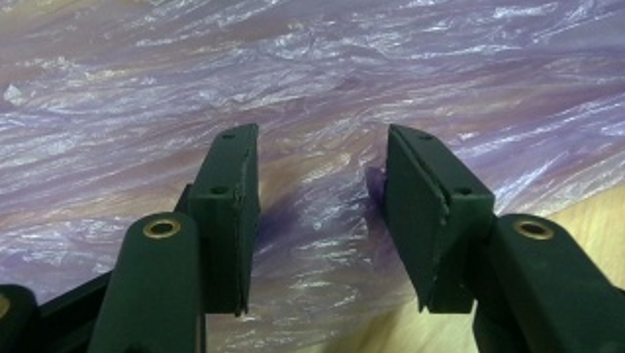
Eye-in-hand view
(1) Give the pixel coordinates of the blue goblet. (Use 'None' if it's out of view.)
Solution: None
(2) How far off is the bag at (267,40) from whoever took this picture (cm)? Spell it out. (Use 'None' if it's out of view.)
Solution: Twelve centimetres.
(3) Is the point at (38,136) more distant from the camera than 20 centimetres? Answer yes or no.
Solution: No.
